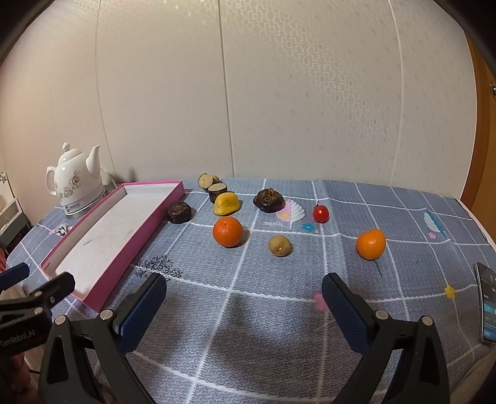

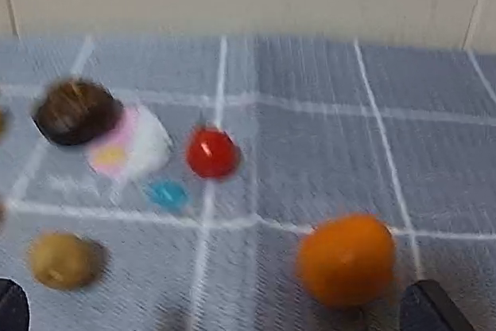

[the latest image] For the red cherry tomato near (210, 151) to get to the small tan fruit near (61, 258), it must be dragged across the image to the left.
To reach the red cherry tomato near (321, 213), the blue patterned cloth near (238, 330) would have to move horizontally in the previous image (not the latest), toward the right.
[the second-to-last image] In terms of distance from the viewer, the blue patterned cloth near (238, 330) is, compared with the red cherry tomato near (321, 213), closer.
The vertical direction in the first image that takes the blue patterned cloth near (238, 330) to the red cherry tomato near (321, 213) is up.
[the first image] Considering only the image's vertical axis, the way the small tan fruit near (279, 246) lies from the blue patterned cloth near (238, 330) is up.
